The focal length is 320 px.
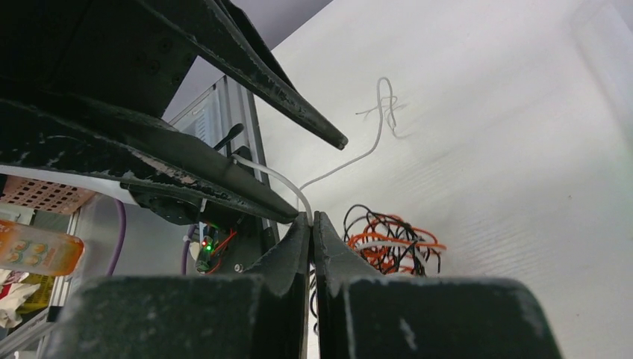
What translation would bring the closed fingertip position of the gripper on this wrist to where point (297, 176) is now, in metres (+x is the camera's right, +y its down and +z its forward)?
(-0.020, -0.022, 0.263)

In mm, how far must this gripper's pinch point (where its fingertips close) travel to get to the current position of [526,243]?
193

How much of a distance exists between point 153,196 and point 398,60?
31.6 cm

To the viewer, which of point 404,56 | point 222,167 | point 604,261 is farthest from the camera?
point 404,56

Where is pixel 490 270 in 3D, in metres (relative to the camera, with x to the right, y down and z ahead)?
(0.139, 0.071, 0.253)

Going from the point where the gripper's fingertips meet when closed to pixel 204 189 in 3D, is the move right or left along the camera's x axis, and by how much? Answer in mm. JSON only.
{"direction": "left", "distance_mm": 36}

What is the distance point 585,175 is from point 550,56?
0.119m

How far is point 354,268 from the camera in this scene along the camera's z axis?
0.082m

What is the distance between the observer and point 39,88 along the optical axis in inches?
3.91

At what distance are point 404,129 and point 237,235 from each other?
0.242 m

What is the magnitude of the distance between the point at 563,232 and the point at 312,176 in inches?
9.86

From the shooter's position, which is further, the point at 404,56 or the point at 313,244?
the point at 404,56

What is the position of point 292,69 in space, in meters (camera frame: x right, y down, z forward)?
(-0.035, -0.174, 0.506)

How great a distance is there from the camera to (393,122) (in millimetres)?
361

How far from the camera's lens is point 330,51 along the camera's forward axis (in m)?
0.472

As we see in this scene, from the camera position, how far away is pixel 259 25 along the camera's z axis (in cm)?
57.1

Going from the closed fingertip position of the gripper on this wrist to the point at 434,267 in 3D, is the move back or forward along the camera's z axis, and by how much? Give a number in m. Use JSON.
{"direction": "forward", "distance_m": 0.128}

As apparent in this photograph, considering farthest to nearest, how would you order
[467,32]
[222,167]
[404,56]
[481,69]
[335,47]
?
[335,47] → [404,56] → [467,32] → [481,69] → [222,167]

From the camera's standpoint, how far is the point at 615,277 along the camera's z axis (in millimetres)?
211

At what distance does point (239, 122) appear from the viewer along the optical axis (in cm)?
53.2

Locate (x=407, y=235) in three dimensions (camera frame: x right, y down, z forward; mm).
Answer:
(85, 50, 295)

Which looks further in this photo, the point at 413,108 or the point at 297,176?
the point at 297,176

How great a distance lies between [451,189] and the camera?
0.295 metres

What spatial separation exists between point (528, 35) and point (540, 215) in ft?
0.595

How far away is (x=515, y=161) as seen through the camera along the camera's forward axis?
0.273 metres

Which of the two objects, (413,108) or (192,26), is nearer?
(192,26)

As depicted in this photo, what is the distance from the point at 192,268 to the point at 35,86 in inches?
15.66
